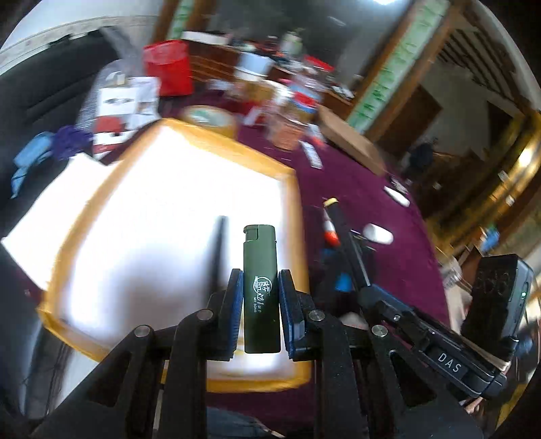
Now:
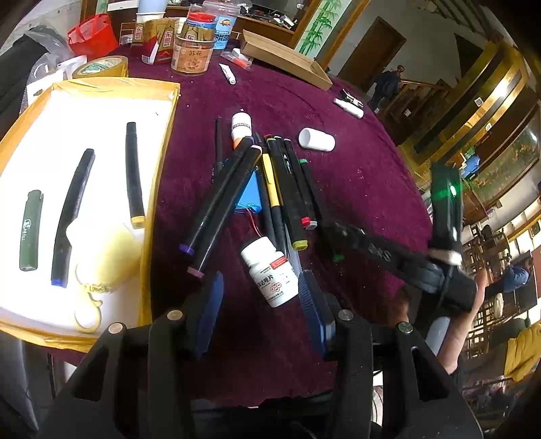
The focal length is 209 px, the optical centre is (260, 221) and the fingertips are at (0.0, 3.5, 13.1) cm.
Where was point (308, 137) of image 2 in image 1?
[373, 232]
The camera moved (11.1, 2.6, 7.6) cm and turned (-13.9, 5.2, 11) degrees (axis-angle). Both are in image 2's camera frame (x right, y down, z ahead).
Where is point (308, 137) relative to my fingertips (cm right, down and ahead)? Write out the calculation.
In image 1: (373, 232)
Lens distortion: too large to triangulate
Estimated depth ≈ 29.8 cm
Right of the camera ≈ 7.4 cm
Down from the camera ≈ -13.0 cm
From the fingertips = (right, down, depth) - fingertips = (7.4, -13.0, 29.8) - (0.0, 3.5, 13.1) = (7.4, -16.5, 16.7) cm
Would closing now pinch that exact spot? no
